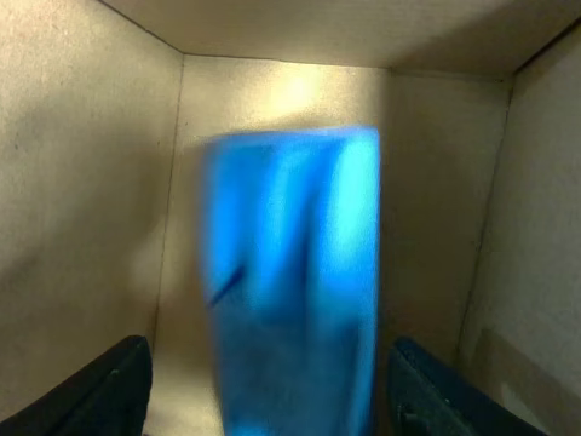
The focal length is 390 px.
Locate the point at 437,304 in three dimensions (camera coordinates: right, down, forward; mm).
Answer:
(55, 33, 152)

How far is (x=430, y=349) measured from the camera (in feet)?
0.501

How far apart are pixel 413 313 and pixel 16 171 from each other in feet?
0.462

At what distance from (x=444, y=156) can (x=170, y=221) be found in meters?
0.117

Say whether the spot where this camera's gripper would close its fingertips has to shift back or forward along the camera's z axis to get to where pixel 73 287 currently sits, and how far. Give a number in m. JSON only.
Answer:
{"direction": "forward", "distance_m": 0.033}

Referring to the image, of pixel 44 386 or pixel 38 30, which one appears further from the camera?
pixel 44 386

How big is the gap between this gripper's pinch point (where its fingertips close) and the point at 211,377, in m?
0.093

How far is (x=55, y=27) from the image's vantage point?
102 millimetres

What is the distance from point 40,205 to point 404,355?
0.106 m

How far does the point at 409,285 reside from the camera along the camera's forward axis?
6.05 inches

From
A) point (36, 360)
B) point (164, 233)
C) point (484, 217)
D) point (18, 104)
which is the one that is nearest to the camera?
point (18, 104)

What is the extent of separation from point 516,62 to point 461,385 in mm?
104

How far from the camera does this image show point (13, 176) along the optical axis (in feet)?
0.328

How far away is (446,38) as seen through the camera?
117mm

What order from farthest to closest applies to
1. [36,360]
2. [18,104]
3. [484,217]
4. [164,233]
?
[164,233] > [484,217] > [36,360] > [18,104]

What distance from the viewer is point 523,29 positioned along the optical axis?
0.340 feet

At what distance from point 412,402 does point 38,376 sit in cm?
11.3

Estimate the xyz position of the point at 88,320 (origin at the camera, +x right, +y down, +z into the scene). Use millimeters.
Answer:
(-73, 37, 137)

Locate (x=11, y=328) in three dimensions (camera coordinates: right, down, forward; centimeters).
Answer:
(-8.1, 3.2, 10.7)

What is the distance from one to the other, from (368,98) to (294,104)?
29 millimetres

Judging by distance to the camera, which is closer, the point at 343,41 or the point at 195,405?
the point at 343,41

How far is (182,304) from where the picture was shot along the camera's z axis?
176 mm

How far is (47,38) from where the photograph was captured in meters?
0.101

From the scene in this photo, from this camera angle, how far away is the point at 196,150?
0.555 ft

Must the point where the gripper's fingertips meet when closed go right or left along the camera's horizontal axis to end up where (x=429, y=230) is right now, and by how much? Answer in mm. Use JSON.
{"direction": "right", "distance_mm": 59}

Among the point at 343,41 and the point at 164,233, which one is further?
the point at 164,233

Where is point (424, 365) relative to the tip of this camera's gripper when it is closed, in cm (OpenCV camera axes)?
(3.3, -0.5, -1.6)
